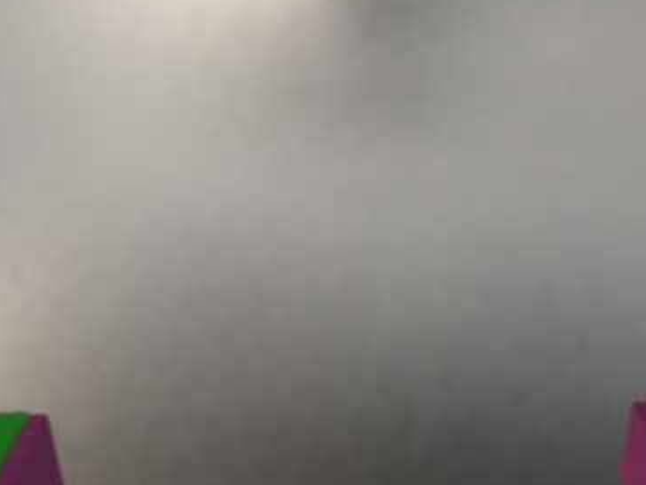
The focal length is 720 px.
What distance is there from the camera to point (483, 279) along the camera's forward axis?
0.19 metres

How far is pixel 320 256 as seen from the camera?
0.620 feet

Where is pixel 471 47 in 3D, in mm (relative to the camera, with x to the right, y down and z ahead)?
(35, -46, 167)

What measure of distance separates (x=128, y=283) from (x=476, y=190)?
0.09 meters

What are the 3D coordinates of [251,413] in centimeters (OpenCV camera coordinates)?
(-2.1, 4.9, 20.9)

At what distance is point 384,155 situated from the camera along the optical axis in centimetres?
17.8

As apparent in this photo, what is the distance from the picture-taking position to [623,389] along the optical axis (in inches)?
8.10

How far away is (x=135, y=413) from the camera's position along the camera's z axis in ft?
0.69

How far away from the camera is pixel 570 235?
0.19 meters

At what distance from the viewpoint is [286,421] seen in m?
0.21

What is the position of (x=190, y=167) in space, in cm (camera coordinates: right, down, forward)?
(-3.3, -1.9, 17.9)

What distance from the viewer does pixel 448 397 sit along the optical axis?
0.679 ft

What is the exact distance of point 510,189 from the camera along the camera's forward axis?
0.594 ft
